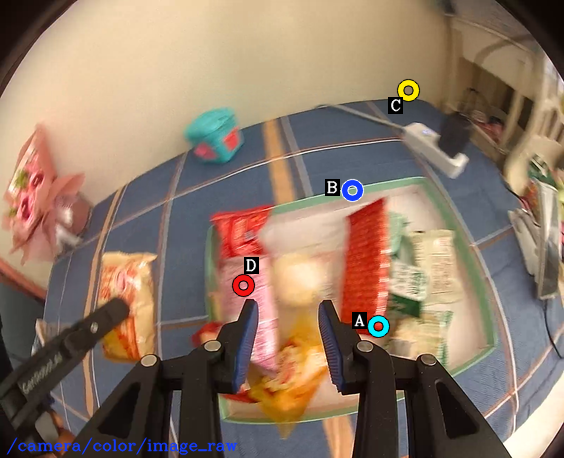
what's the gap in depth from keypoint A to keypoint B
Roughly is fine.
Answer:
Around 10 cm deeper.
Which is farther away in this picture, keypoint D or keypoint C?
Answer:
Keypoint C.
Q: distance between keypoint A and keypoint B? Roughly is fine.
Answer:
Roughly 16 cm in a straight line.
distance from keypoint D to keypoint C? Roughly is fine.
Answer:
I get 57 cm.
